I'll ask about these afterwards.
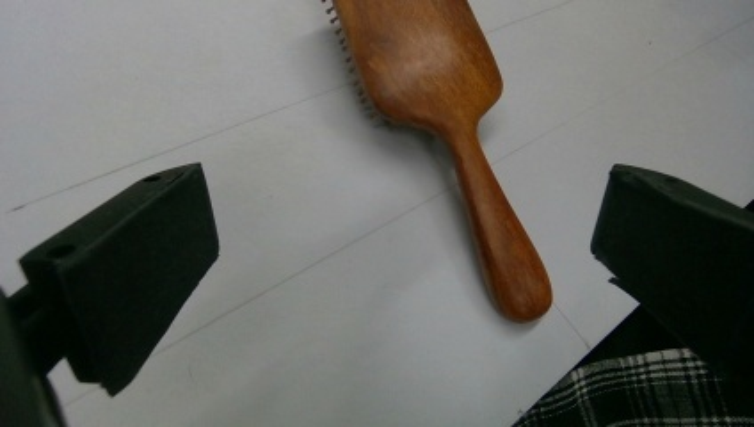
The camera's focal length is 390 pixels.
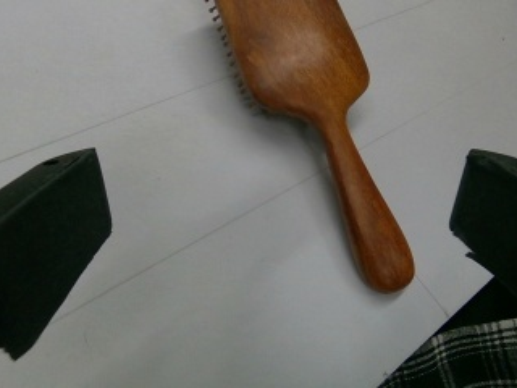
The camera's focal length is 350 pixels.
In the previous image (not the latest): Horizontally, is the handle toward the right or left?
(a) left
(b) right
b
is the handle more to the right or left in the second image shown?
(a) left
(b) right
b
